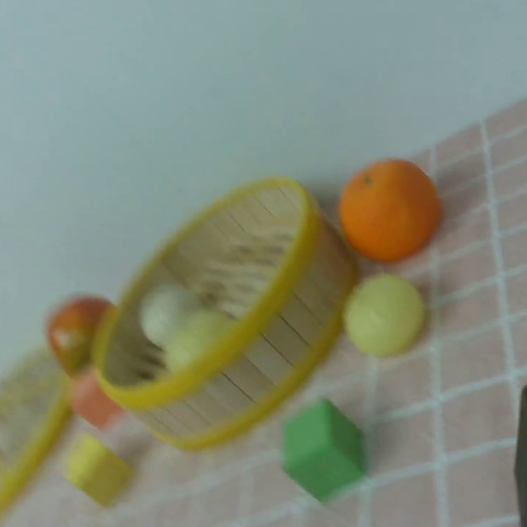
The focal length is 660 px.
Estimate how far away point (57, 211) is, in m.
0.63
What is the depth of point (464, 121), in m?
0.57
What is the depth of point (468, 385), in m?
0.38
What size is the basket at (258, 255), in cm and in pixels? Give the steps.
Actual size ≈ 19.0 cm
Opposite edges: (134, 413), (326, 221)
Size in pixels = √((326 − 134)² + (413 − 221)²) = 272 px
